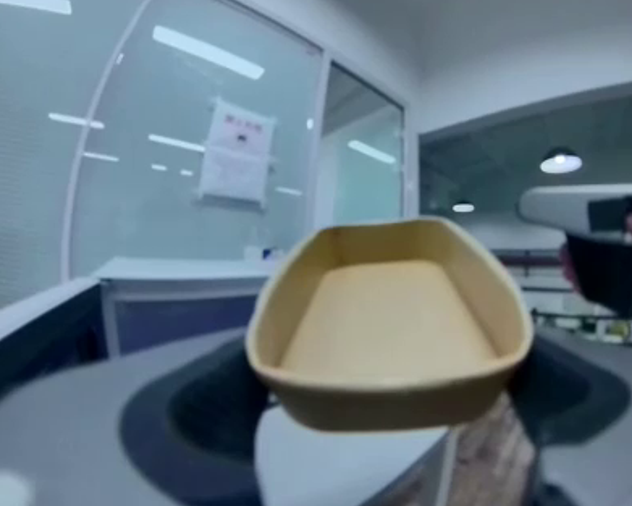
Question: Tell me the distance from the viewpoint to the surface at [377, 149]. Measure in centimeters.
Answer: The surface at [377, 149] lies at roughly 179 centimeters from the camera.

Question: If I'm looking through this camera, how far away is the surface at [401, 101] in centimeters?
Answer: The depth of the surface at [401, 101] is 176 centimeters.

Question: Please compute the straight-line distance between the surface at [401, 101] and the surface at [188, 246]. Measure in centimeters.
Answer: The surface at [188, 246] lies at a distance from the surface at [401, 101] of about 194 centimeters.

